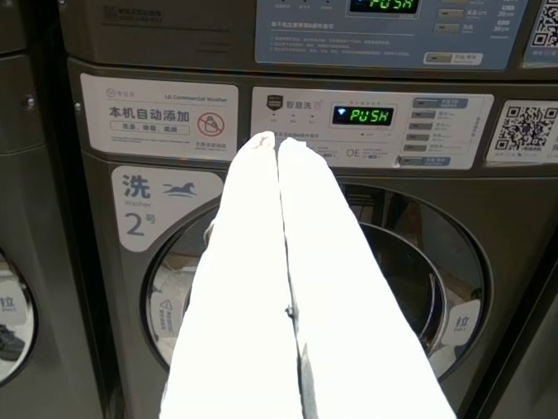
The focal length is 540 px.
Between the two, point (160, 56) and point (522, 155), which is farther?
point (522, 155)

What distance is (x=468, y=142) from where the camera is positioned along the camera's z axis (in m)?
0.684

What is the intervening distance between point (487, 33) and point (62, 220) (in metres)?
0.619

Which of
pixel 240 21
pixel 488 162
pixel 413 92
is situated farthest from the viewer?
pixel 488 162

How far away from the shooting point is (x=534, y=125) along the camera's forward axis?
68.3 centimetres

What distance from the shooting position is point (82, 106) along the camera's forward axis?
648mm

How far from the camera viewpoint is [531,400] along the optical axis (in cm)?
102.5

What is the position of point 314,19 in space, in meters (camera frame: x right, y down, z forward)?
(0.037, -0.201, 0.573)

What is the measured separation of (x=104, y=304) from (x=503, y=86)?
0.756m

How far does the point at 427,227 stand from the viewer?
0.777 m

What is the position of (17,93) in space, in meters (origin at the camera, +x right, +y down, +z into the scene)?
(-0.328, -0.145, 0.648)

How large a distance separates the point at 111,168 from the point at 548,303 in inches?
27.92

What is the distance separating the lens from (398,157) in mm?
689

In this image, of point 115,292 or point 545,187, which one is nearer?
point 545,187

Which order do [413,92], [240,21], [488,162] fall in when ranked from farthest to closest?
[488,162] → [413,92] → [240,21]

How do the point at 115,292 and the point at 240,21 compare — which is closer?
the point at 240,21

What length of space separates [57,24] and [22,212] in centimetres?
27.1

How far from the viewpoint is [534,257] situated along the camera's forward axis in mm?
839

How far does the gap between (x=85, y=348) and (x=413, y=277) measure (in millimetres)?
593

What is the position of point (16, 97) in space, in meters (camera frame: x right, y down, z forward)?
(-0.330, -0.141, 0.648)

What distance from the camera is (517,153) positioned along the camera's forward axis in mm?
706

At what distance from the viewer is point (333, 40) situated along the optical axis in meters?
0.589

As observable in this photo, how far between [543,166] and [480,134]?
10.9 cm
